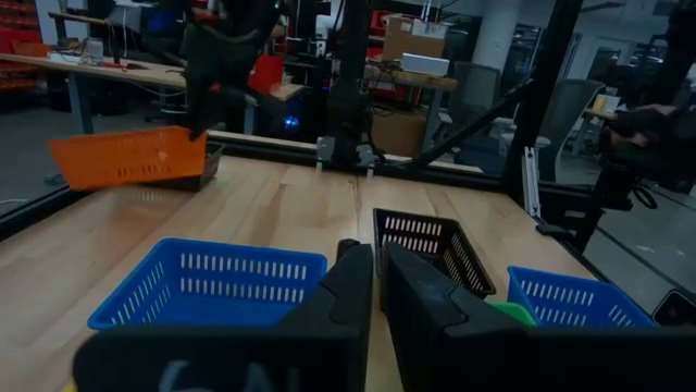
1. If the blue basket at 199,283 were knocked straight sideways toward the closer of the photo's left and right edges, which edge would it head for, left or right?
left
2. If this photo were placed immediately to the left of another photo, would the orange basket at 122,158 be closer to the join than to this photo's outer edge?
no
